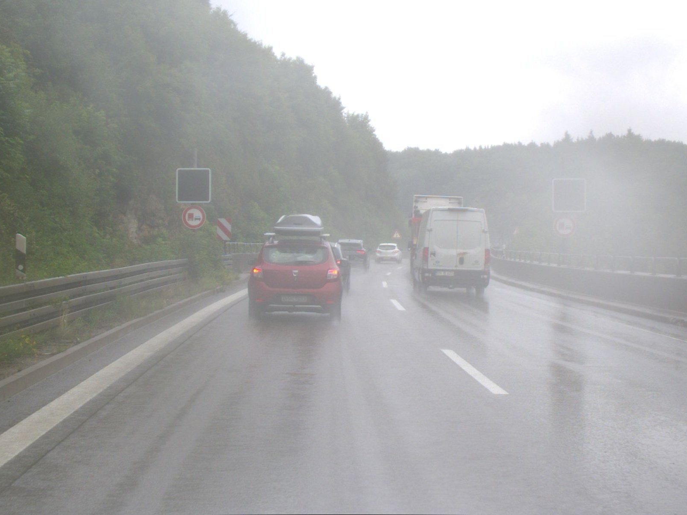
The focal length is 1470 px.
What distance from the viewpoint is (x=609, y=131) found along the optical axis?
4768cm

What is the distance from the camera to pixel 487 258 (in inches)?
1638

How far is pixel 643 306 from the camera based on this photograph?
47.4 metres

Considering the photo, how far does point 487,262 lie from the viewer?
41601 mm

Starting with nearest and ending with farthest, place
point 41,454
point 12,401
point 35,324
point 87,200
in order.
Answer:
1. point 41,454
2. point 12,401
3. point 35,324
4. point 87,200

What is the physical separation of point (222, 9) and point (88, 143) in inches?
375

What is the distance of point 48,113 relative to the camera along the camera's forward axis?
36.0 metres

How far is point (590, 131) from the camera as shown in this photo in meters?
47.8

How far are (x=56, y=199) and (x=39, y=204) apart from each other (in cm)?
307

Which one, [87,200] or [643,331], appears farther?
[643,331]

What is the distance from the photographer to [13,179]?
3161 centimetres

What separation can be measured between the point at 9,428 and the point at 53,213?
21.4 meters

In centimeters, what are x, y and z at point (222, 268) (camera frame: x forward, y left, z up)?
(4675, 384, -35)

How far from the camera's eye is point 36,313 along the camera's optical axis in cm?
1809

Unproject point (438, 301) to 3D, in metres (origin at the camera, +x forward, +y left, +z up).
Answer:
(48.40, -3.13, -1.43)

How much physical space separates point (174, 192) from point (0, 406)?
112 ft

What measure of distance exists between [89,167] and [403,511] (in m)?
29.7

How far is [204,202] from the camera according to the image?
46.7m

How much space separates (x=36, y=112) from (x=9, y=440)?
2281 centimetres

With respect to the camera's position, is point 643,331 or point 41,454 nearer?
point 41,454

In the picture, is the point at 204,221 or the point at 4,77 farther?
the point at 204,221

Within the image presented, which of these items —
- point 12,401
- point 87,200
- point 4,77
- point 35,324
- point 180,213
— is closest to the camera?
point 12,401

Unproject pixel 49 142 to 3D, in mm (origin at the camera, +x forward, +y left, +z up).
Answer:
(35873, 7178, 2794)
